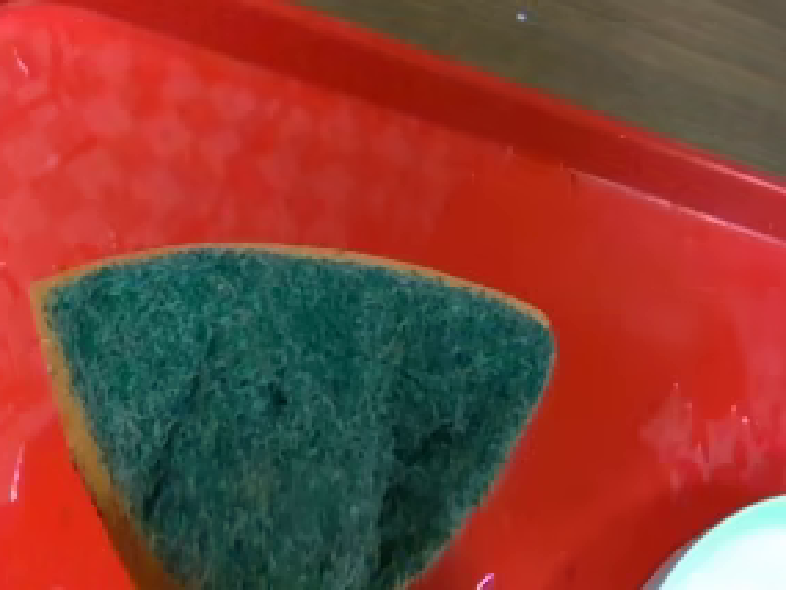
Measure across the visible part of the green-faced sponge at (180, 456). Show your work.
True span ≈ 4.2 cm
Edges: (53, 387), (409, 581)
Span in the image = √((409 − 53)² + (581 − 387)²) = 405 px
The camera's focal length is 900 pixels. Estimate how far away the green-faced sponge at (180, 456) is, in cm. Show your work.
Depth = focal length × true span / span in the image = 900 × 4.2 / 405 = 9.3 cm
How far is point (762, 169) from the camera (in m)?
0.341
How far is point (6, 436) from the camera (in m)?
0.222
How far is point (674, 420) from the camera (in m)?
0.297
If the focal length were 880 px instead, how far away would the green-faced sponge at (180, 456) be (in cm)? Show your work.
Depth = focal length × true span / span in the image = 880 × 4.2 / 405 = 9.1 cm
